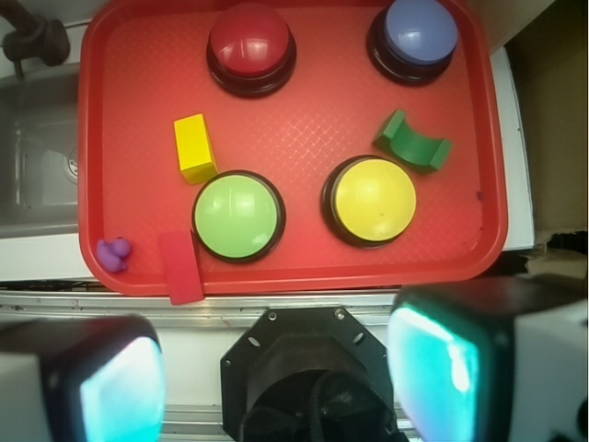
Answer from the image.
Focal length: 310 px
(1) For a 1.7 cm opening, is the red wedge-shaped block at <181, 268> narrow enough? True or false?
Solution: False
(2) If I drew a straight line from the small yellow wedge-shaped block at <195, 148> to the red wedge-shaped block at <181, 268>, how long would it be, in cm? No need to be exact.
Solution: 11 cm
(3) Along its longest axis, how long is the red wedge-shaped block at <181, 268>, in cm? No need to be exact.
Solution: Looks like 6 cm.
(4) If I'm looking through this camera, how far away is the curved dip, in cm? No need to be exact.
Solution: Somewhere near 28 cm.
